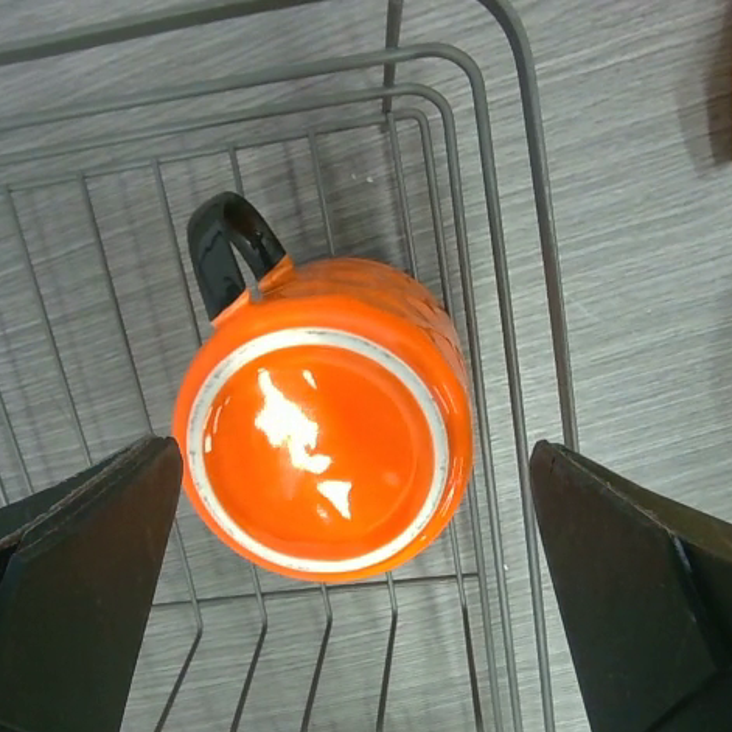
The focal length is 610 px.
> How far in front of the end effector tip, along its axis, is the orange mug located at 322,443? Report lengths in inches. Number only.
0.3
